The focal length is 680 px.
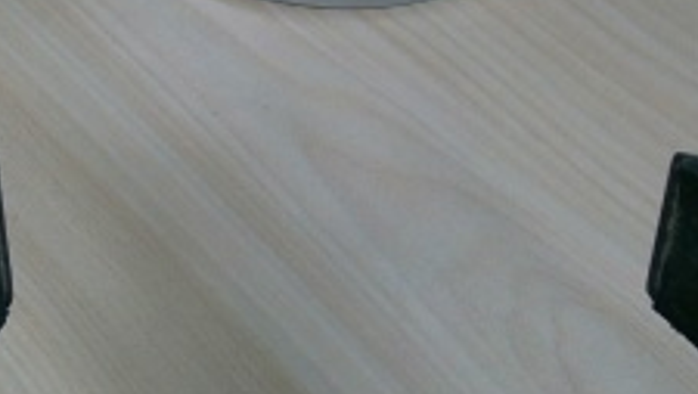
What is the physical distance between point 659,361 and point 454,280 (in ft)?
0.201

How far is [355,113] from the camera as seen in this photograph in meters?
0.217

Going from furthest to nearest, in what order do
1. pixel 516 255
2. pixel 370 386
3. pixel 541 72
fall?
pixel 541 72 > pixel 516 255 > pixel 370 386

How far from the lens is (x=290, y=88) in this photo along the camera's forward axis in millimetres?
216

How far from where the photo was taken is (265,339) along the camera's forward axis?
0.612 feet

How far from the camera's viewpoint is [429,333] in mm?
196

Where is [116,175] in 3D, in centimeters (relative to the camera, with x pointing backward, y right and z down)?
(-19.4, -6.9, -0.6)

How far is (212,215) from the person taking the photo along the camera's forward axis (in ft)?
0.641

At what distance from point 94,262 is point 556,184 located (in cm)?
14.3

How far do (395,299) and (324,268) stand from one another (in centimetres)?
2.2

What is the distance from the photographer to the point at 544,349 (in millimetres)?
202

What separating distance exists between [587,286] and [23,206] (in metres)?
0.166

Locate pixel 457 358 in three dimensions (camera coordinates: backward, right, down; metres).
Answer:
(-0.196, 0.029, 0.044)

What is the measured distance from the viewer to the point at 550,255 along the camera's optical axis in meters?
0.213

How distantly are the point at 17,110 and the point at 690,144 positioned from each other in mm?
219

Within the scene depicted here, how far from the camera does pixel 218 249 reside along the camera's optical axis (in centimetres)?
19.2

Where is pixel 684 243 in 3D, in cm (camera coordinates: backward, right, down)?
(-9.4, 4.3, 0.6)

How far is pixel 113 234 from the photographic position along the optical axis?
7.39 inches

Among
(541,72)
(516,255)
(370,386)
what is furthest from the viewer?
(541,72)

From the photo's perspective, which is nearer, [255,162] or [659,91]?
[255,162]

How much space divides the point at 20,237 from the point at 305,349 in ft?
0.280

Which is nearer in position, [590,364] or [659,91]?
[590,364]
